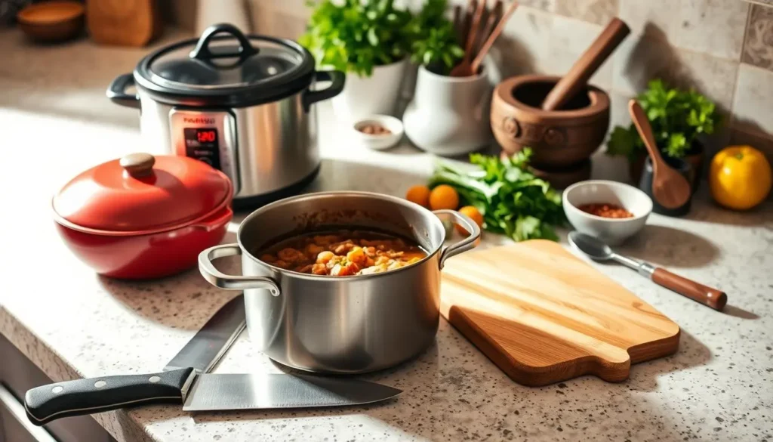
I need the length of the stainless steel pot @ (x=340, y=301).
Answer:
28 centimetres.
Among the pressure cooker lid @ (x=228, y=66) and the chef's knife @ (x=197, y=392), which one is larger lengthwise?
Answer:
The chef's knife.
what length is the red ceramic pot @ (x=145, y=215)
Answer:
20 centimetres.
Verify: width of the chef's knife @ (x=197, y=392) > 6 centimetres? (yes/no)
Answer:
No.
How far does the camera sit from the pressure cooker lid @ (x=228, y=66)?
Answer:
174 centimetres.
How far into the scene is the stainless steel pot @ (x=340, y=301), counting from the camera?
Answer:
139 centimetres.
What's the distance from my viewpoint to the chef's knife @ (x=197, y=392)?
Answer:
142 centimetres.
